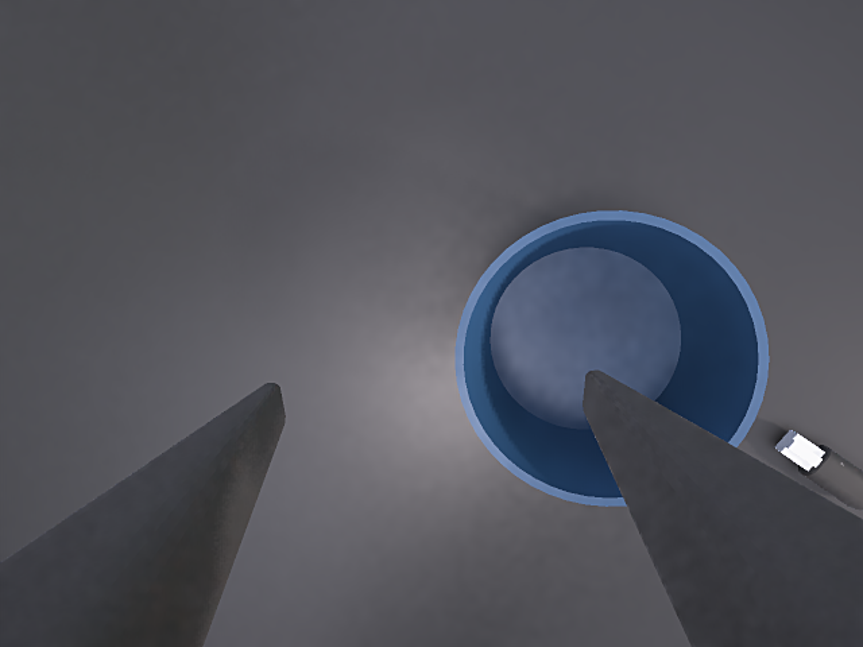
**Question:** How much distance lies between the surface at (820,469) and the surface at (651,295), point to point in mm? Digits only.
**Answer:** 110

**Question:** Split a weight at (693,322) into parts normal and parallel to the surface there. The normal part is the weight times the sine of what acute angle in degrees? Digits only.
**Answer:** 12

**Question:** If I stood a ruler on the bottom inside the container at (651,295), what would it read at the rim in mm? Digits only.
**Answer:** 65

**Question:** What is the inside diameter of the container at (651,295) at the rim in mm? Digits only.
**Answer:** 107

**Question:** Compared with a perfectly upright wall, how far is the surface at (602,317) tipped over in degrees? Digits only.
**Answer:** 90

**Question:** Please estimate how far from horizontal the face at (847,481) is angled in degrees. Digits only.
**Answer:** 1

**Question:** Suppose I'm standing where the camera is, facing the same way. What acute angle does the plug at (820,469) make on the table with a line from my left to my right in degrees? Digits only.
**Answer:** 35

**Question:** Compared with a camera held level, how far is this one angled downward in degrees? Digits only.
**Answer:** 78

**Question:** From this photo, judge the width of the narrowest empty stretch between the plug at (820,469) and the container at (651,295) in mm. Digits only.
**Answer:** 52

